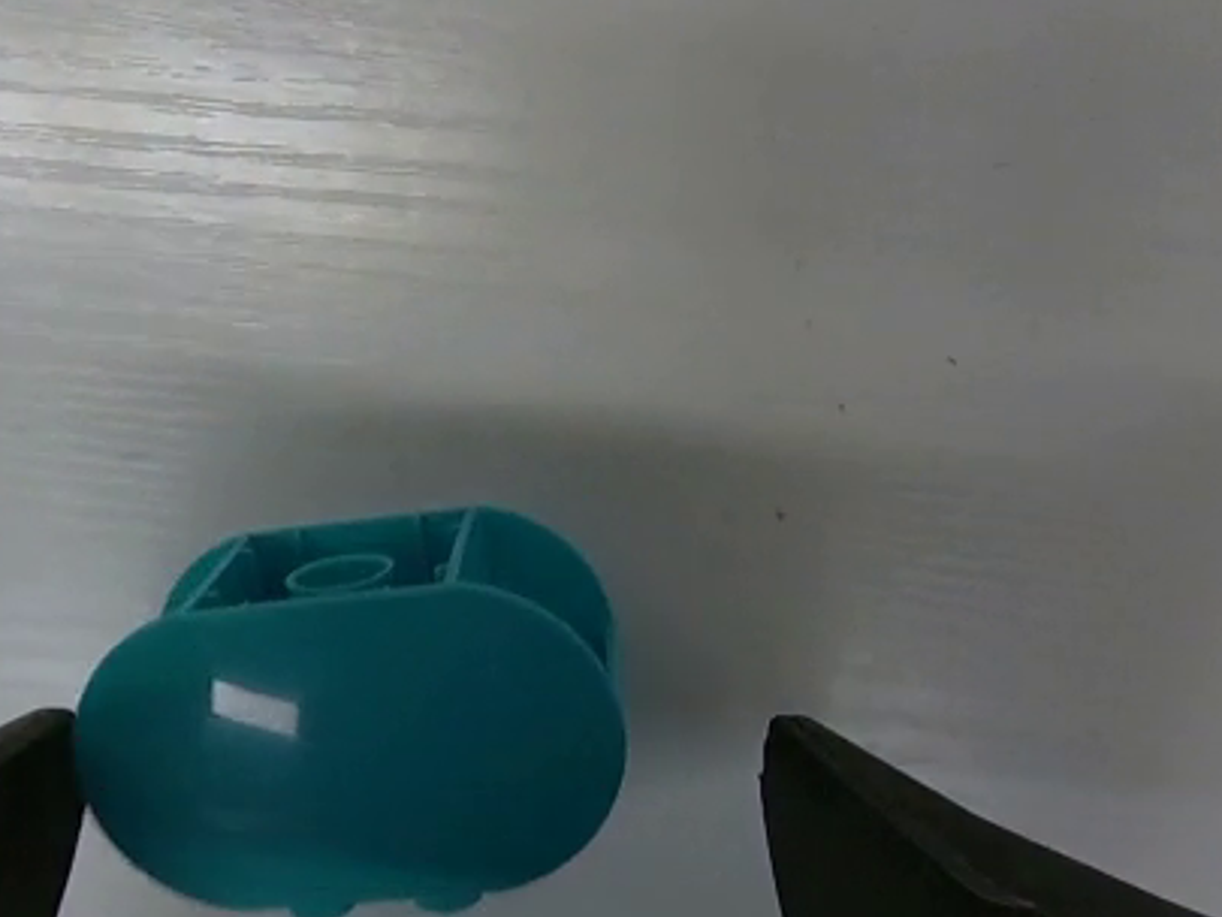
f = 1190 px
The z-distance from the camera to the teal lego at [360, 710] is 12.3 cm.
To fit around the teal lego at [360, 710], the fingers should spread 5.8 cm.
